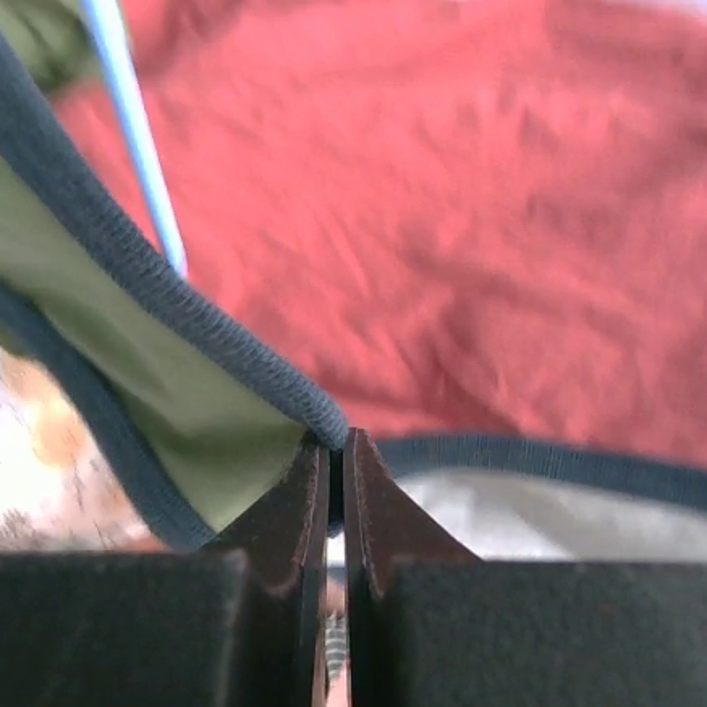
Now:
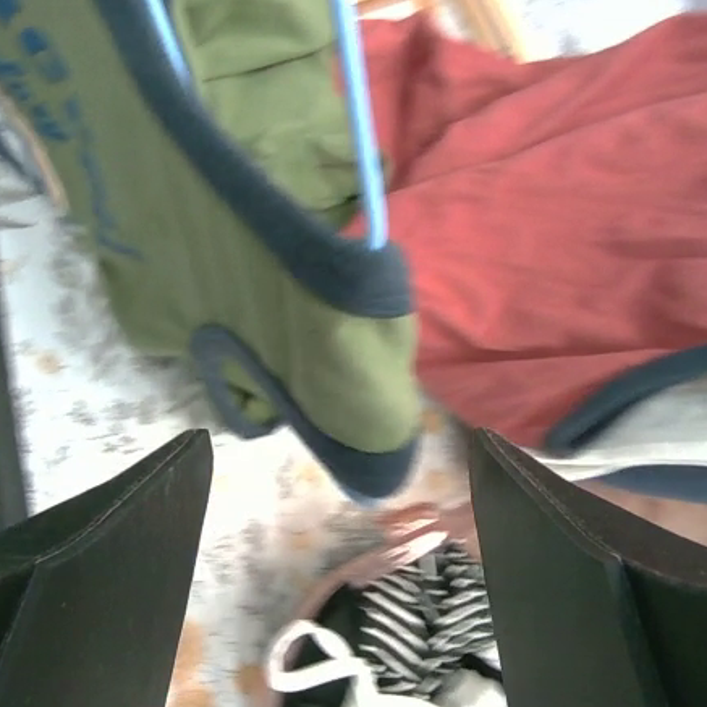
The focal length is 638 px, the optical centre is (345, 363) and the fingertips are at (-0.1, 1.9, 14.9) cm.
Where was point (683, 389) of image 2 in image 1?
[443, 479]
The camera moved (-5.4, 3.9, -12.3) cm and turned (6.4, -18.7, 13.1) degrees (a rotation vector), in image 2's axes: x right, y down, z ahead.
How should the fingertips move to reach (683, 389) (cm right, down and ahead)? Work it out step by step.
Match in image 1: (443, 479)
Lens distortion: small
Without the rotation = (443, 479) rotated by (-6.4, 18.7, -13.1) degrees = (719, 518)
Parallax in y = 518 - 389 = 129 px
Pixels from centre = 518 - 363 = 155 px
Depth = (focal length * move down - pixels from centre * move ahead) / parallax = (638 * 3.9 - 155 * (-12.3)) / 129 = (2488.2 - (-1906.5)) / 129 = 4394.7 / 129 = 34.1 cm
Right of the camera ≈ 18.3 cm
Down from the camera ≈ 1.4 cm
From the fingertips = (right, down, depth) - fingertips = (18.3, 1.4, 34.1) - (-0.1, 1.9, 14.9) = (18.4, -0.5, 19.2) cm
Between the fingers? no
